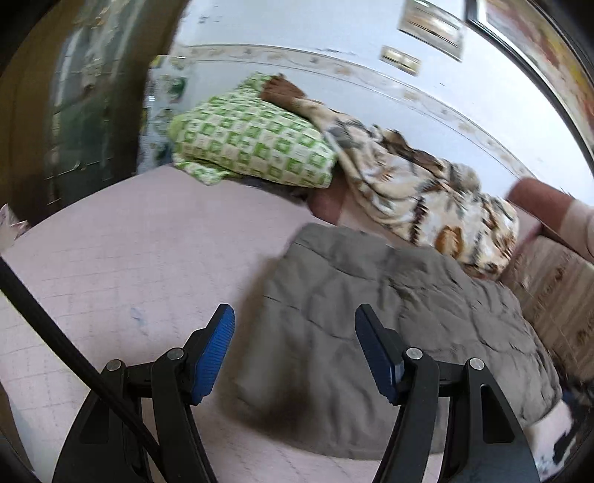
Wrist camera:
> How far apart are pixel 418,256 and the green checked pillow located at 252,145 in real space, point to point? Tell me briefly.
Straight line: 485 mm.
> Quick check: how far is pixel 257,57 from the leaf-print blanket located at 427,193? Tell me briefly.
~881 mm
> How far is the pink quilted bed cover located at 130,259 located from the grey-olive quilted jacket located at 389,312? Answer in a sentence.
I'd say 346 mm.
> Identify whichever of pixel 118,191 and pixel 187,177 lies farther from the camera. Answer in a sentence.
I'd go with pixel 187,177.
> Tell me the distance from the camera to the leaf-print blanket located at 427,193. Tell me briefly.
About 634 mm.
